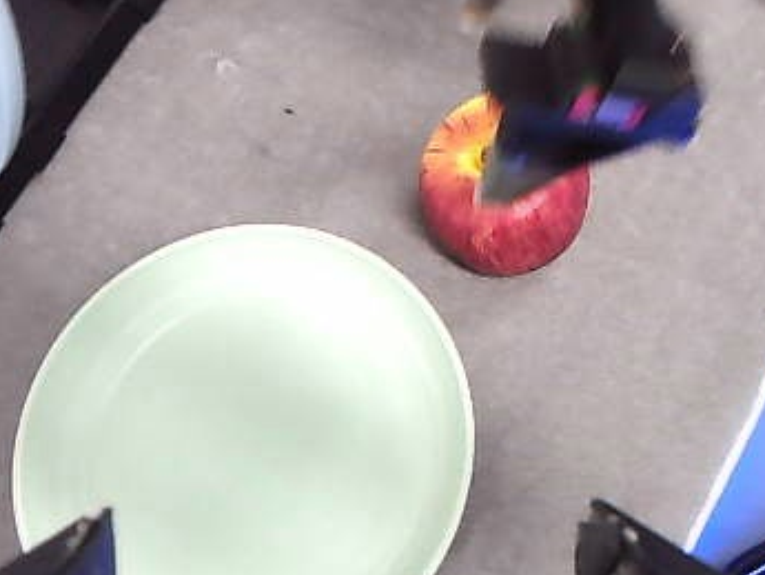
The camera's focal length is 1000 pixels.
At what distance from the camera does the apple appear?
Depth: 0.40 metres.
Is the target, the green plate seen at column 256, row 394, left or right of where the fingers are?
Left!
Compute the lateral displacement of the apple from the center of the fingertips.
Maybe 0.06 metres to the right.
How much approach distance remains between the fingertips and the green plate?
It's 0.29 metres.
